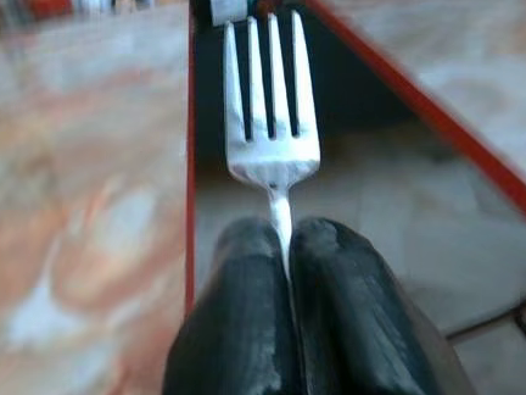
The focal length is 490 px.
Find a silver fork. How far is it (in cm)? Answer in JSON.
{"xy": [268, 163], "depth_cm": 11.4}
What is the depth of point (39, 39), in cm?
88.6
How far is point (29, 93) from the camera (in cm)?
60.3
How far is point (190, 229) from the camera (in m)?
0.27
